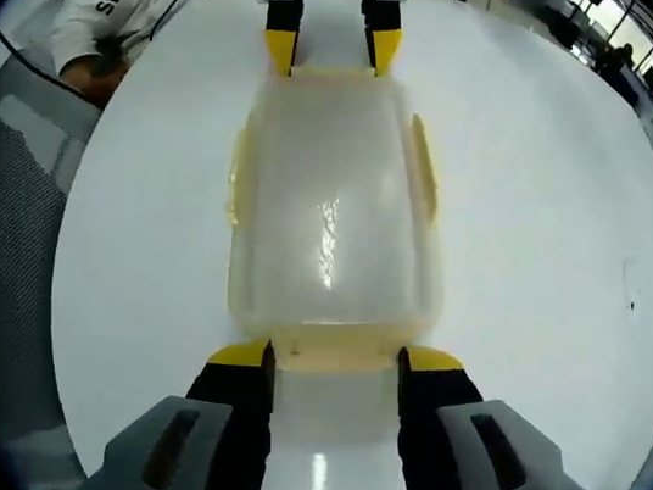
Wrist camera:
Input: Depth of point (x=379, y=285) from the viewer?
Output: 128 millimeters.
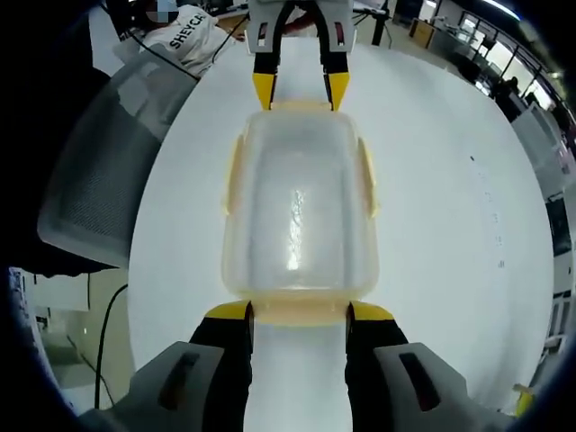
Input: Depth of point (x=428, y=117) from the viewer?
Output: 268 millimeters.
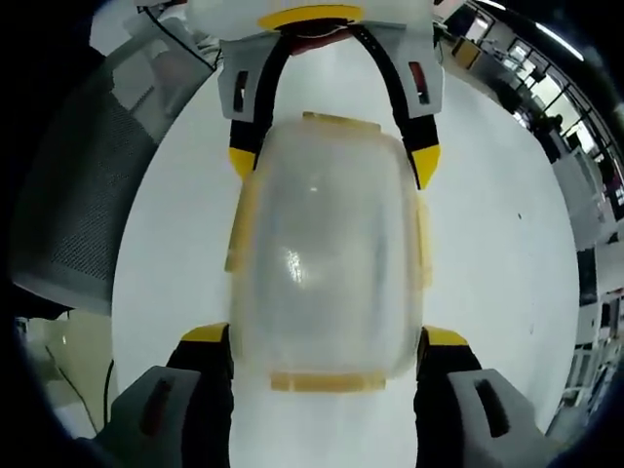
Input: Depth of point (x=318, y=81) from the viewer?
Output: 260 millimeters.
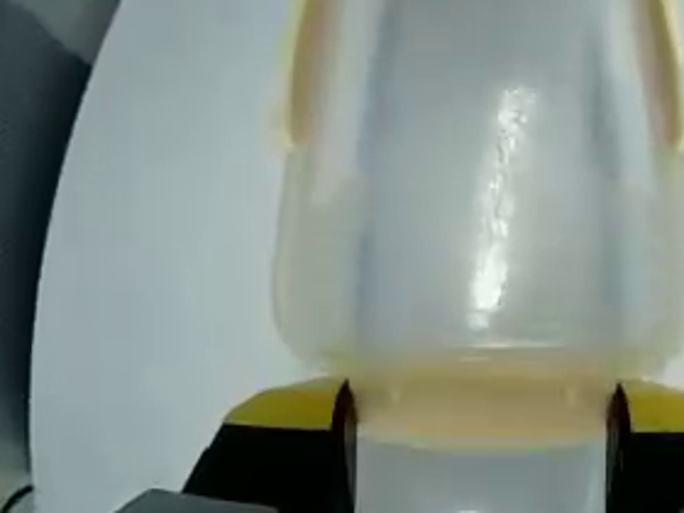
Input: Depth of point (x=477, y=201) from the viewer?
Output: 179 millimeters.
